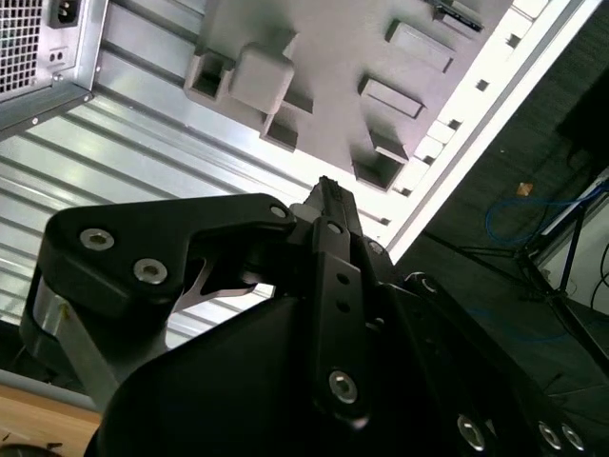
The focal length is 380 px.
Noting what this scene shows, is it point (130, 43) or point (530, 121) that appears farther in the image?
point (530, 121)

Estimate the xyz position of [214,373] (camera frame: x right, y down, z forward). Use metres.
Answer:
(-0.015, 0.026, 0.065)

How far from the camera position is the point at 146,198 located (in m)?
0.405

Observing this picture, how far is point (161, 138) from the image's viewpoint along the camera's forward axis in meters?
0.369

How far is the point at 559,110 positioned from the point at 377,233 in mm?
1028

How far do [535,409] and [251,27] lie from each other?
318 millimetres

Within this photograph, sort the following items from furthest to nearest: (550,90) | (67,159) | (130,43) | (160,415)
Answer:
(550,90), (67,159), (130,43), (160,415)

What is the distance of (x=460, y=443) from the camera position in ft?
0.205

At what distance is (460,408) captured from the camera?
7.1 cm

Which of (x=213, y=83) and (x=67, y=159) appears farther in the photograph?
(x=67, y=159)

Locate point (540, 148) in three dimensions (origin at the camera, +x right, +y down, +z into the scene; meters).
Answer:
(0.745, -0.243, 1.170)

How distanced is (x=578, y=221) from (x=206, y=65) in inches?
46.75

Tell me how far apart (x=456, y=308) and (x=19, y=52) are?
30.9 centimetres

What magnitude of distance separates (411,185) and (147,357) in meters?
0.348

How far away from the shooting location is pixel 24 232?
1.424 feet

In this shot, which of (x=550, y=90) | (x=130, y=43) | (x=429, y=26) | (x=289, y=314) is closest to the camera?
(x=289, y=314)

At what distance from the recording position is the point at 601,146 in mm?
1146

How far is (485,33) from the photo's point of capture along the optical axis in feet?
0.994

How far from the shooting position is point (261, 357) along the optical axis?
0.072 metres

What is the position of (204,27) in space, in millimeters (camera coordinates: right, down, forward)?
(-82, -164, 310)

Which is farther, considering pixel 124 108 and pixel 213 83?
pixel 124 108

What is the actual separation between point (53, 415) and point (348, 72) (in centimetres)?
93.3

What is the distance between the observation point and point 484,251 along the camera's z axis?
4.451 ft
